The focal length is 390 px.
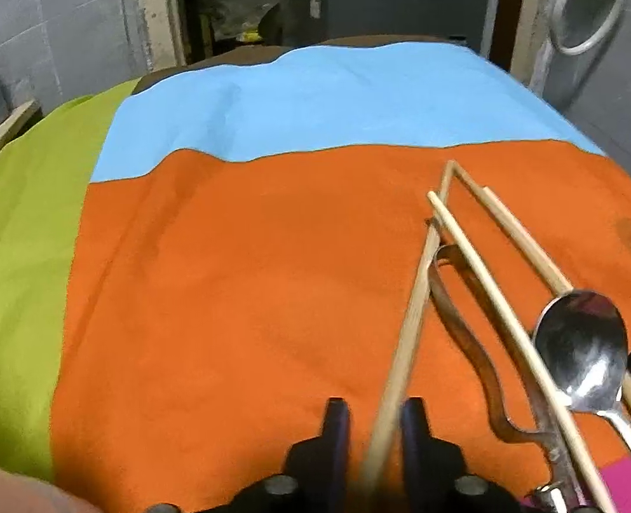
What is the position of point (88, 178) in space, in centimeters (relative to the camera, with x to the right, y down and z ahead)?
(-14.3, -5.2, 21.2)

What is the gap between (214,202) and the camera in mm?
189

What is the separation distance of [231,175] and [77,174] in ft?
0.372

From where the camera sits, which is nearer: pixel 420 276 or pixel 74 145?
pixel 420 276

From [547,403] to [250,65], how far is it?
33.7cm

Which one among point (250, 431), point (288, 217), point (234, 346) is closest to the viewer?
point (250, 431)

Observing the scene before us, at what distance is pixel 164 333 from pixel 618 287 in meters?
0.204

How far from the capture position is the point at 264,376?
0.422 ft

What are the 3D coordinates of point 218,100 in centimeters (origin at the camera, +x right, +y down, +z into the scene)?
(-7.0, -11.1, 25.6)

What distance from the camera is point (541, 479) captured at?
3.70 inches

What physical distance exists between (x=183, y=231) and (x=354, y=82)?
17.9 cm

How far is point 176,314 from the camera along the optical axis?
14.7cm

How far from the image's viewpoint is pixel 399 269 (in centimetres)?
15.9

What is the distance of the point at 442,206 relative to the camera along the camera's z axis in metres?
0.163

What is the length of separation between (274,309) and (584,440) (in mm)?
125

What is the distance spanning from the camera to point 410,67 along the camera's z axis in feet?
0.970

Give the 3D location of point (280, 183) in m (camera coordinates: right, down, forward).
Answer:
(-0.018, -0.038, 0.199)

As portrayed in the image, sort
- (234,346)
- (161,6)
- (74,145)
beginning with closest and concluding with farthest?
1. (234,346)
2. (74,145)
3. (161,6)

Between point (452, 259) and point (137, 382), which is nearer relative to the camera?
point (137, 382)

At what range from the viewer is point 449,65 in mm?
302

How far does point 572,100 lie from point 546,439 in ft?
2.969

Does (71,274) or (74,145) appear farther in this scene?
(74,145)

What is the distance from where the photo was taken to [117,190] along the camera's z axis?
0.651 ft
